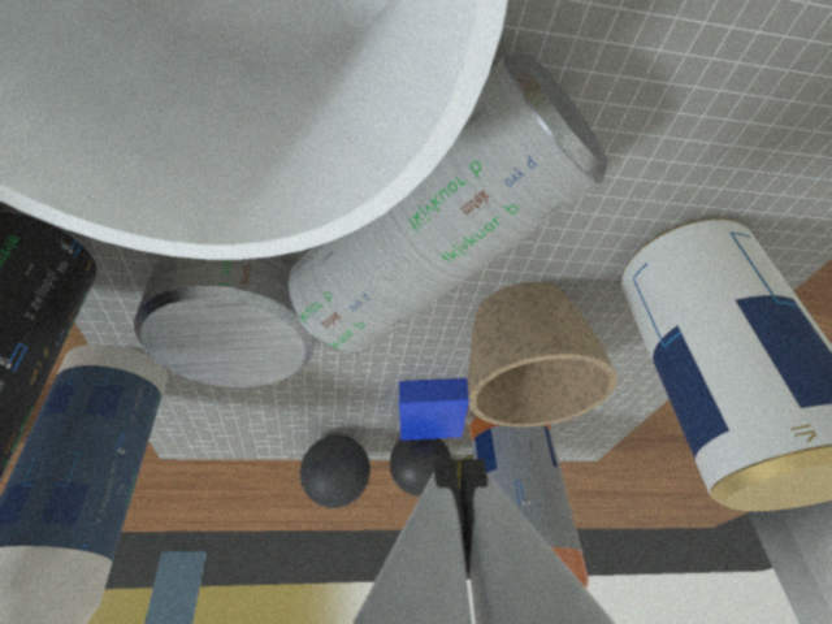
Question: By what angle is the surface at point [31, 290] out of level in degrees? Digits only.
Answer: 90

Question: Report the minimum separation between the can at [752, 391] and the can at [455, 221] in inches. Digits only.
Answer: 3.2

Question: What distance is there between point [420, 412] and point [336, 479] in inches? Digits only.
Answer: 3.4

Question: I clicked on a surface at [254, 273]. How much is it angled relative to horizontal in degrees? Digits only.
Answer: 90

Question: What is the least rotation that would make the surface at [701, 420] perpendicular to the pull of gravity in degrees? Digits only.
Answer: 90

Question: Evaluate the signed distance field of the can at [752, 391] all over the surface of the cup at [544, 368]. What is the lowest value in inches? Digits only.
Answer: 0.7

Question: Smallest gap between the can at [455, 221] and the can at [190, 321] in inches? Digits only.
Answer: 0.3

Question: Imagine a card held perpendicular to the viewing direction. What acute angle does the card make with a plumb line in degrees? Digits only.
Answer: 38

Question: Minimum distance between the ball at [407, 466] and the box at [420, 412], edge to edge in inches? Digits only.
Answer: 0.2

